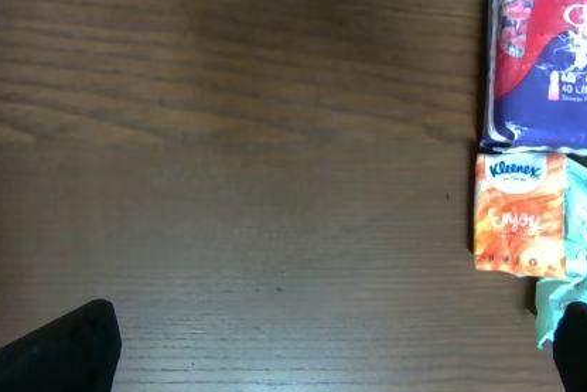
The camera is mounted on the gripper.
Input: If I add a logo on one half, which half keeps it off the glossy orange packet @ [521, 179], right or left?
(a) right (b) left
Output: (b)
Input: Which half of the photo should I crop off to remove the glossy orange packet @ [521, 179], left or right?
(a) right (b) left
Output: (a)
